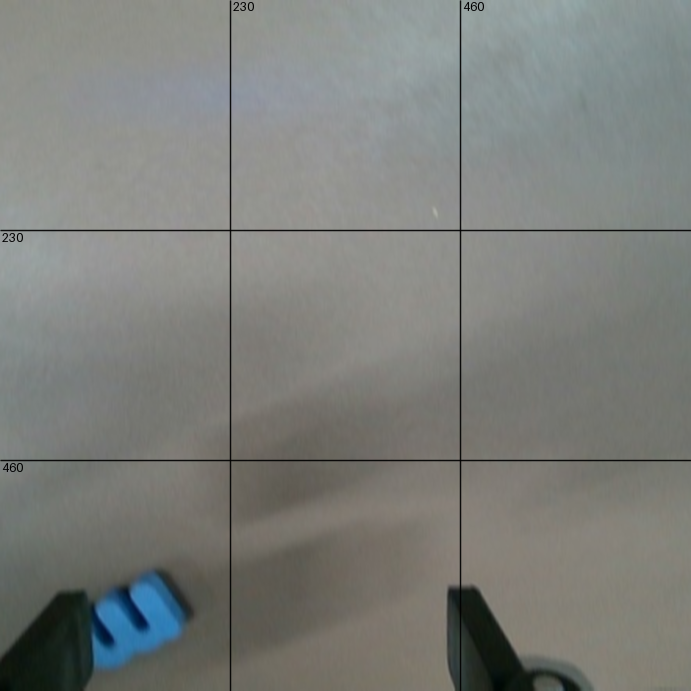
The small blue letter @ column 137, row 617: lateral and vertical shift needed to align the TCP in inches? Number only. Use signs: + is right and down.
(-1.9, 1.2)
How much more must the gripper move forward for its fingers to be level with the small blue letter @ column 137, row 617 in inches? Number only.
1.7
